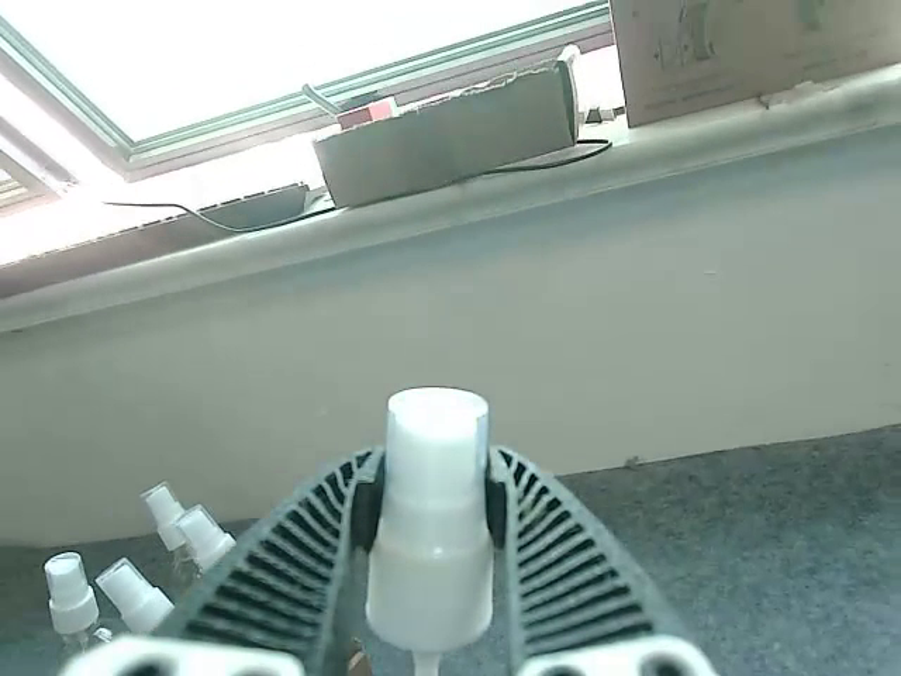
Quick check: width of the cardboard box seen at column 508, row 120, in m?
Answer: ~0.051 m
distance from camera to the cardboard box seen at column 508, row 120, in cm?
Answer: ~40.0 cm
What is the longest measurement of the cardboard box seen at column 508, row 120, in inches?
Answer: ~7.2 in
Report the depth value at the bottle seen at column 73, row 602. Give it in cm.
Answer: ~35.3 cm
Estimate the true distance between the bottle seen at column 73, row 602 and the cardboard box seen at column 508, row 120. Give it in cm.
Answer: ~37.8 cm
